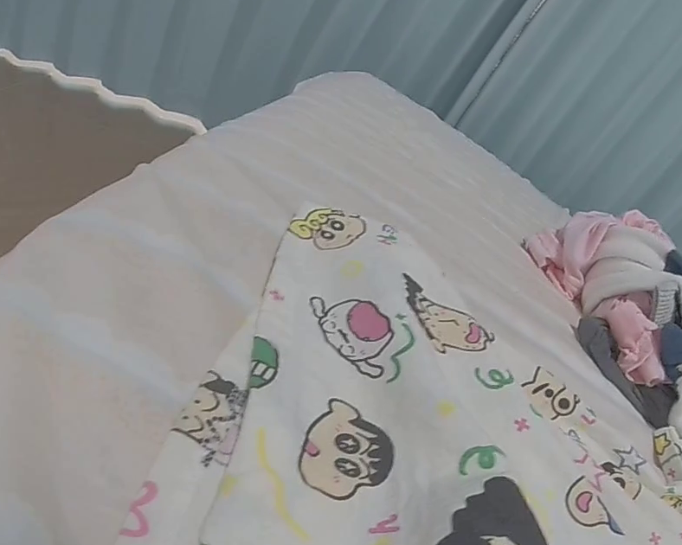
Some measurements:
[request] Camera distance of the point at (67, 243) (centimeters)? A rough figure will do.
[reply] 20
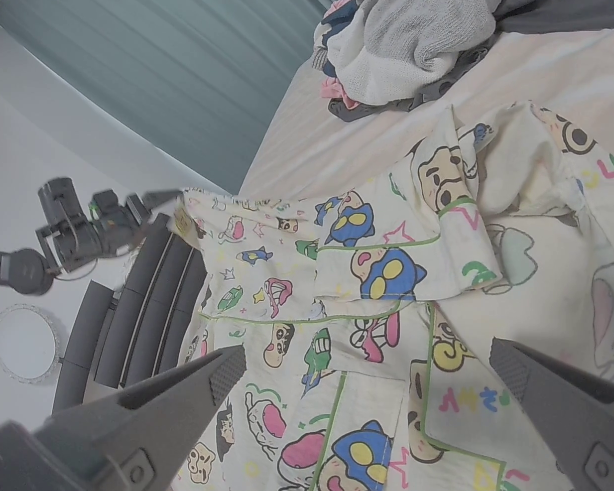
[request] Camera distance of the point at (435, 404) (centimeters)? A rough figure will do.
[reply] 11
